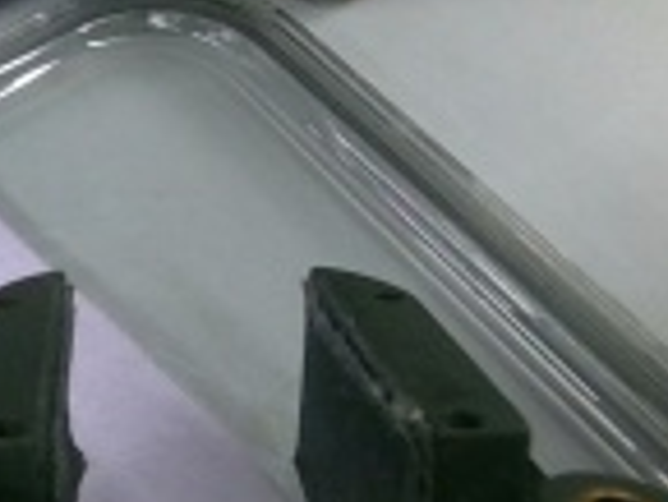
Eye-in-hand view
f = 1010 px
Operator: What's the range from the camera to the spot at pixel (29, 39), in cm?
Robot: 16.5
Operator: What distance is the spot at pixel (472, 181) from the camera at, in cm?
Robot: 15.4
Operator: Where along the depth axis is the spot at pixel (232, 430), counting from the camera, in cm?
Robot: 11.9
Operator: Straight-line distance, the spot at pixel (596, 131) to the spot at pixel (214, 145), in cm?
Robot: 5.7
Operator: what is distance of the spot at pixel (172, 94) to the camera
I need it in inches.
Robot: 6.4
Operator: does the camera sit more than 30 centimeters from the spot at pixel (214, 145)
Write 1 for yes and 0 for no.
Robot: 0
